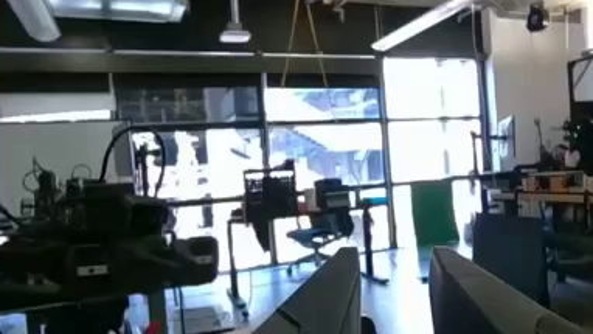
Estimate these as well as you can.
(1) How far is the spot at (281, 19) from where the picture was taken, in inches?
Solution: 199.1
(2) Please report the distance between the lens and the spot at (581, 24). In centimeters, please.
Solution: 508.3
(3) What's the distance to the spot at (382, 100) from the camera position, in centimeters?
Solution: 520.2
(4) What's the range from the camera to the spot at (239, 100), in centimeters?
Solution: 490.2
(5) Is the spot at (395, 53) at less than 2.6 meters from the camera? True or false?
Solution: False.
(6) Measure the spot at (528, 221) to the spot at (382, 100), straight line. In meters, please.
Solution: 2.471
